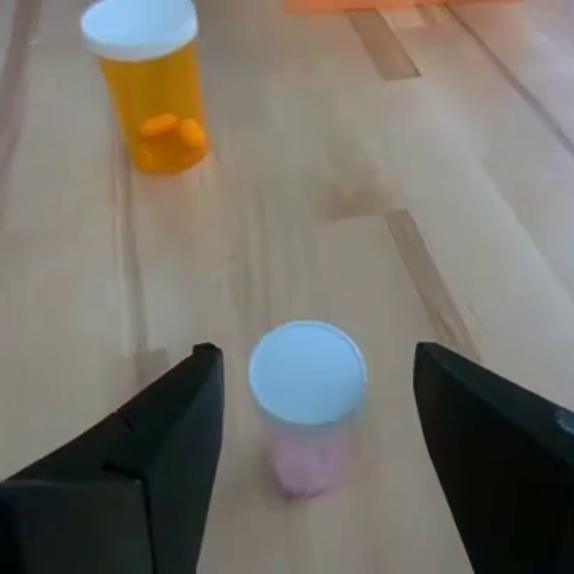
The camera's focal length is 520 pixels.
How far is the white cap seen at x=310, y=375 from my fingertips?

0.2 in

